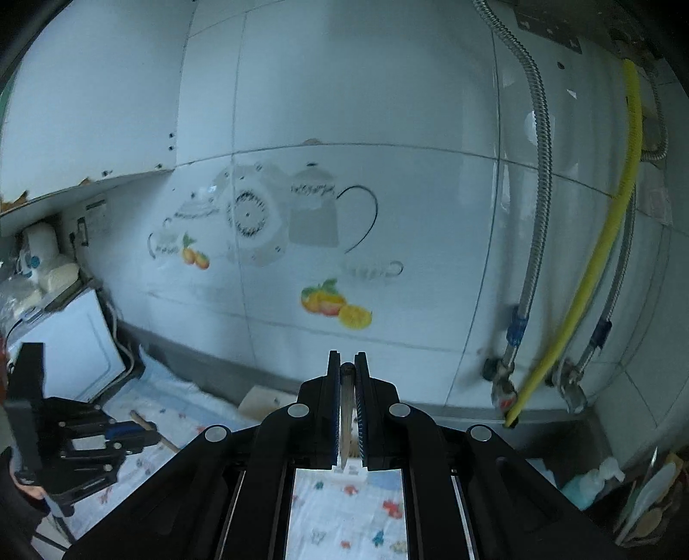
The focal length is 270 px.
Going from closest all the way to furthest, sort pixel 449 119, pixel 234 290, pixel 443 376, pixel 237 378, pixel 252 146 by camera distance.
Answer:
pixel 449 119 → pixel 252 146 → pixel 443 376 → pixel 234 290 → pixel 237 378

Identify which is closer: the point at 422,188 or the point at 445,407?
the point at 422,188

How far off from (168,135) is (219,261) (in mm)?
227

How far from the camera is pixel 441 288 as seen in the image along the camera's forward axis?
0.30m

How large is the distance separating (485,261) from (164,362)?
2.189ft

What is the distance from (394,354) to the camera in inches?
14.15

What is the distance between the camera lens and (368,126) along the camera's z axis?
0.25 metres

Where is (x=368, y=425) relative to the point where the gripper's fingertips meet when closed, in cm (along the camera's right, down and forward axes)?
(0.7, 0.4, -5.5)

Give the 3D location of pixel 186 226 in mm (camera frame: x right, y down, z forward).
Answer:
(-253, -107, 365)

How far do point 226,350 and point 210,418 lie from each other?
0.15m

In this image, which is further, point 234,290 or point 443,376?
point 234,290

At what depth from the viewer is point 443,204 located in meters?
0.27

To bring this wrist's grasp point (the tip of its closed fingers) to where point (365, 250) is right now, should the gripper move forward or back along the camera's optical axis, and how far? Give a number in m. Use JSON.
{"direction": "forward", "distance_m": 0.182}

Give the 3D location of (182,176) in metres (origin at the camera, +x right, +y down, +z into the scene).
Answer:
(-0.252, -0.183, 0.331)

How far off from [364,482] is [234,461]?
0.38 metres

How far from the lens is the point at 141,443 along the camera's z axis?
0.16 m

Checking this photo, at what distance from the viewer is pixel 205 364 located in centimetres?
46.1

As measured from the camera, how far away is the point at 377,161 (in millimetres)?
265

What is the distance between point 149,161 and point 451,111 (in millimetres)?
403

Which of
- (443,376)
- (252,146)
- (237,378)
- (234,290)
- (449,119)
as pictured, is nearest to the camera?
(449,119)

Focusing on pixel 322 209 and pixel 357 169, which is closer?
pixel 357 169

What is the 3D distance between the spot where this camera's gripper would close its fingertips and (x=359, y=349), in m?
0.25

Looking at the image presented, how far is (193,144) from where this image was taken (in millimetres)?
305

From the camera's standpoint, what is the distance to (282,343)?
404 mm

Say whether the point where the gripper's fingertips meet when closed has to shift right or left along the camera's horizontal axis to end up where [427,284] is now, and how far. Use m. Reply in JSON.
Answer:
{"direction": "right", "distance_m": 0.100}

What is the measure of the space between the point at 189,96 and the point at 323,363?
478 millimetres

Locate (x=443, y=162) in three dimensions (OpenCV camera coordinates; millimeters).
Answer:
(108, -141, 247)
